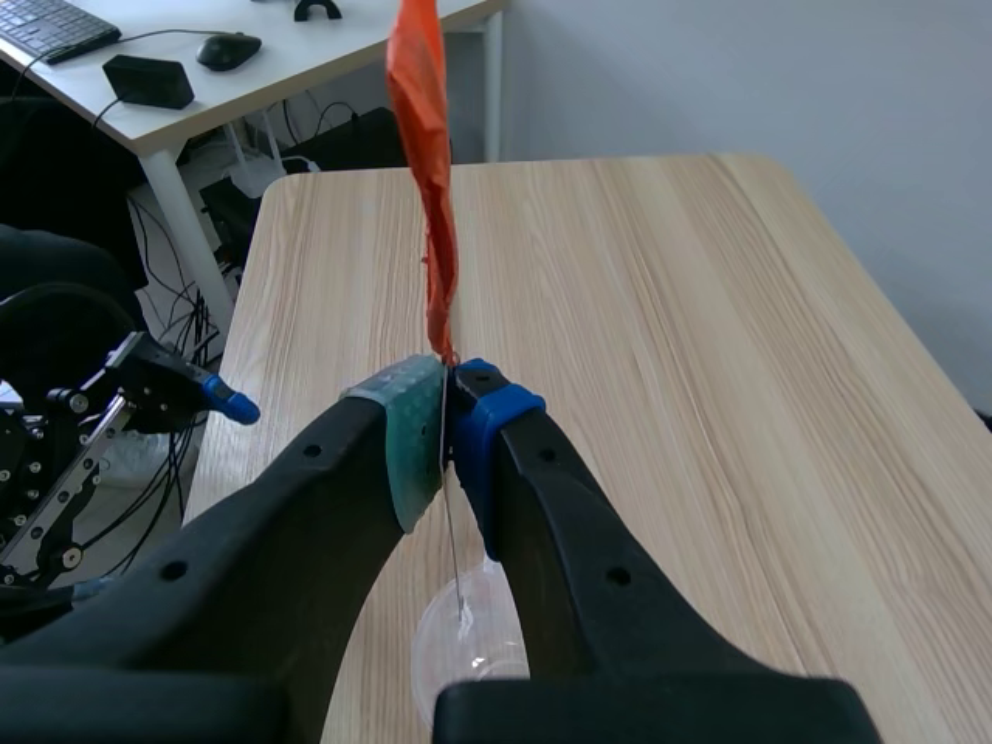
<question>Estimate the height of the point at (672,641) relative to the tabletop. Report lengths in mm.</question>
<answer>321 millimeters</answer>
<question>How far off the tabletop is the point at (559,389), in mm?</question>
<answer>0 millimeters</answer>
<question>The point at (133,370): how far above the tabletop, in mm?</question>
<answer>129 millimeters</answer>
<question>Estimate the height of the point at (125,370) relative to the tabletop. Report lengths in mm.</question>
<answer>130 millimeters</answer>
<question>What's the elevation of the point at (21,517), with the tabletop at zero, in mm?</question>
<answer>90 millimeters</answer>
